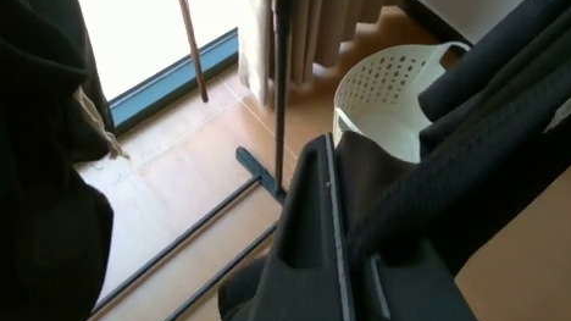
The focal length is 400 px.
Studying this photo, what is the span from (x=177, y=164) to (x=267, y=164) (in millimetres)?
297

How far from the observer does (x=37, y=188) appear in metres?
0.377

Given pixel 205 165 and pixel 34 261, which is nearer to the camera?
pixel 34 261

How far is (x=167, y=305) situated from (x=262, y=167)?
19.81 inches

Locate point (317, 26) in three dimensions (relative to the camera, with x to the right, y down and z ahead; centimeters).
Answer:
(10.3, -42.6, 126.9)

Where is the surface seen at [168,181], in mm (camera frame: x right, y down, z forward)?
(-376, 67, 1317)

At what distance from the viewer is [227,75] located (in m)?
1.500

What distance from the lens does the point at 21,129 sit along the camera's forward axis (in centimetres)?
34.3

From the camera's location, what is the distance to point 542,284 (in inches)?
48.30

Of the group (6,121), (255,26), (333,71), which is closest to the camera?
(6,121)

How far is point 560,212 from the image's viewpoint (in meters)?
1.337

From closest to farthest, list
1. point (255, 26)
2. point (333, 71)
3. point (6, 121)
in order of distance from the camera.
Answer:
1. point (6, 121)
2. point (255, 26)
3. point (333, 71)

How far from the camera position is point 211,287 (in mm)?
1180

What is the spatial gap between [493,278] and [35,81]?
1.324 meters

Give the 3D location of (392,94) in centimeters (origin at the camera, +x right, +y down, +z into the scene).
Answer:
(37.2, -23.0, 137.7)

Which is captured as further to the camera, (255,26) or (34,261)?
(255,26)

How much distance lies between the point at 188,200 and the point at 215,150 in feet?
0.633

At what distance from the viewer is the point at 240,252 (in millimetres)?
1236

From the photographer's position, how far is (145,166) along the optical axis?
1.336m

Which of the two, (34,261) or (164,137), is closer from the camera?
(34,261)

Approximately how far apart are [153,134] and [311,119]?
551 millimetres

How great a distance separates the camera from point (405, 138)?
1.403 metres

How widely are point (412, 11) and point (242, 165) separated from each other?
0.993 m
